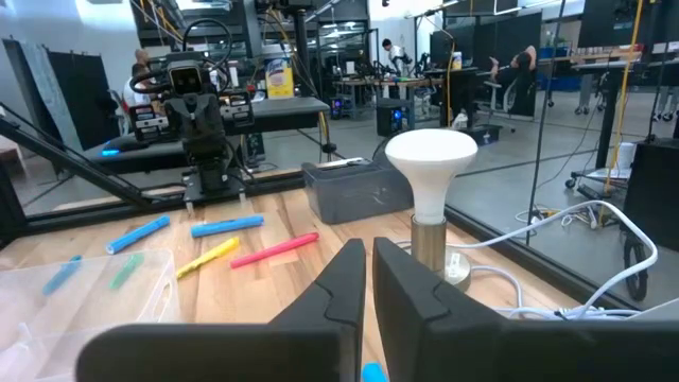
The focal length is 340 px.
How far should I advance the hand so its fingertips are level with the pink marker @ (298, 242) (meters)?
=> 0.36 m
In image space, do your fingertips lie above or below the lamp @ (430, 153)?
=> below
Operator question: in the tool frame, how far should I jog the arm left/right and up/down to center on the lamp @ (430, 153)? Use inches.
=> 3 in to the right; 1 in down
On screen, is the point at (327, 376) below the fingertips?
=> yes
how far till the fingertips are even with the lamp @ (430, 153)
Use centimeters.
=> 23 cm
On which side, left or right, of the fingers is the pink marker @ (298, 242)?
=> left
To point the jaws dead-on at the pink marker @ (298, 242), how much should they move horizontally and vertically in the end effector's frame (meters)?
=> 0.07 m to the left; 0.20 m down
